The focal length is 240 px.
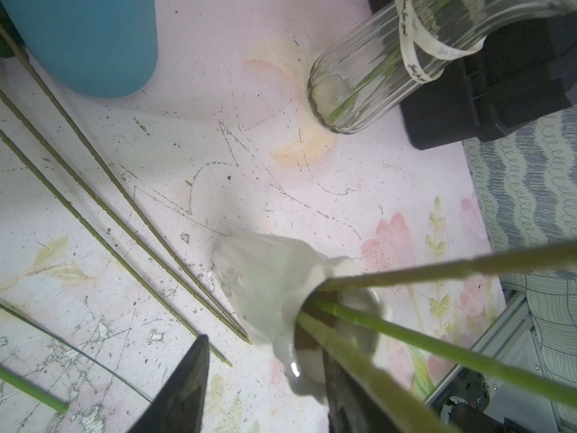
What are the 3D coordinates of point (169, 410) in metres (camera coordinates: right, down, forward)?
(-0.031, 0.046, 0.060)

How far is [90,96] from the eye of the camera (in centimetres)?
20.2

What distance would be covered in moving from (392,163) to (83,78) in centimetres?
38.7

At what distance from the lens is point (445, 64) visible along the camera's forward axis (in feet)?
0.732

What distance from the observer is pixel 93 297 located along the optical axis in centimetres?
19.7

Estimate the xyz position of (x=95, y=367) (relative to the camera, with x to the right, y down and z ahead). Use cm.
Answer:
(-16.6, 12.1, 19.6)

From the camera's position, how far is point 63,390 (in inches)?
7.26

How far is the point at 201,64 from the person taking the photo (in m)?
0.253

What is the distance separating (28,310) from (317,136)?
33.3 cm

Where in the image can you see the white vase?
[261,277]

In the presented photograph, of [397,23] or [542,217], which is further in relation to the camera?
[542,217]

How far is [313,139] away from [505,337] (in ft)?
1.711

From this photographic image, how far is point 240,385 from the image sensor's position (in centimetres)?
25.7

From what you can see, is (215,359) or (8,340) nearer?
(8,340)

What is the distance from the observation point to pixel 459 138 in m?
0.354

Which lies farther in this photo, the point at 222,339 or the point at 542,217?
the point at 542,217

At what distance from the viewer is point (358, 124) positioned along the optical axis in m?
0.301

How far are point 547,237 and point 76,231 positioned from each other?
724 millimetres
